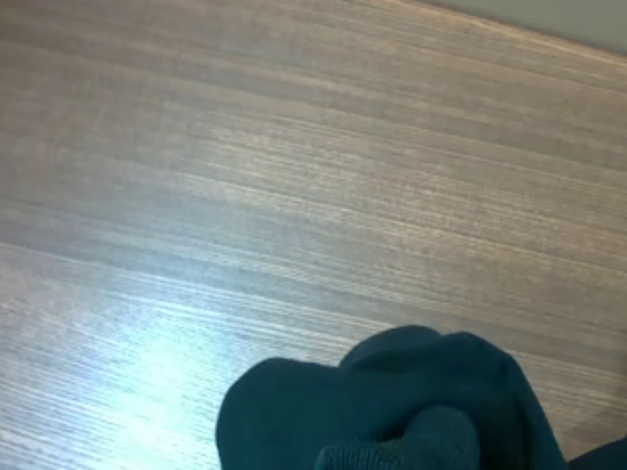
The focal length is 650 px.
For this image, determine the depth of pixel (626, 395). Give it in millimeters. I'd estimate 344 mm.
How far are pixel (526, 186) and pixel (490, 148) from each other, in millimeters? ~37 mm
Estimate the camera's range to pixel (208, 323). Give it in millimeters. Approximately 397 mm.
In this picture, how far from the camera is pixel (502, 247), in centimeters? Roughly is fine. It's roughly 40 cm from the lens.
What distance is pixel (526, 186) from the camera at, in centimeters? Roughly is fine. Approximately 41 cm.
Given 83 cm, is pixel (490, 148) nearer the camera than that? Yes
